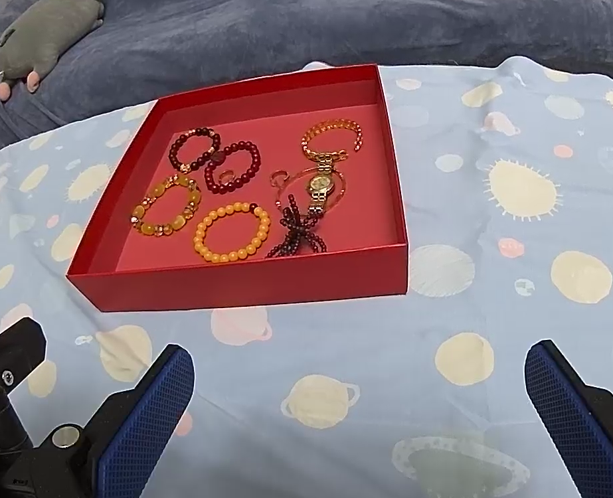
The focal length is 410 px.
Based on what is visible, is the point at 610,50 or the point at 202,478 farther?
the point at 610,50

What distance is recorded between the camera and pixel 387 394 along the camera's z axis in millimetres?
222

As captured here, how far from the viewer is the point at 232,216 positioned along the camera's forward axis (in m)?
0.34

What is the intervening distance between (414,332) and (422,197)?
12.0cm

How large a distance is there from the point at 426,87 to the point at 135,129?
14.36 inches

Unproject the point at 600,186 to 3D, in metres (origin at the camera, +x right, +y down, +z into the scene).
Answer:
(0.249, -0.053, 0.283)

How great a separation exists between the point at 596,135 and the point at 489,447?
32.3 centimetres

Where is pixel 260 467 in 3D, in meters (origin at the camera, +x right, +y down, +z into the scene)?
(-0.029, 0.122, 0.207)

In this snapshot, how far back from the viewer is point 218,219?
343 millimetres

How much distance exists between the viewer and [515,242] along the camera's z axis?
26.8cm

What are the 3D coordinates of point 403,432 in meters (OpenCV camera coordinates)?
(0.050, 0.101, 0.205)

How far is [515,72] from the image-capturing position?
39.2 cm

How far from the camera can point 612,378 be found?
0.19 metres

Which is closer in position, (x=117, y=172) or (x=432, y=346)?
(x=432, y=346)

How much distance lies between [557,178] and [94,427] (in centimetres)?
35.6

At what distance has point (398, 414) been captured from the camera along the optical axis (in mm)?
212

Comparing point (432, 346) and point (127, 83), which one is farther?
point (127, 83)

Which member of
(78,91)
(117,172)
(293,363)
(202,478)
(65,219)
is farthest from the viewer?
(78,91)

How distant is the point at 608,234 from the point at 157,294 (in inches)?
13.24

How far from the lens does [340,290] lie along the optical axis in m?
0.26

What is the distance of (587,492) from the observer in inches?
2.26

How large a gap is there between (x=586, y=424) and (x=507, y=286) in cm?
20.0

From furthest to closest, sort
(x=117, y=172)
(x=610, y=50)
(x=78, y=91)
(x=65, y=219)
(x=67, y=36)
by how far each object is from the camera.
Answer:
(x=67, y=36) → (x=78, y=91) → (x=610, y=50) → (x=65, y=219) → (x=117, y=172)
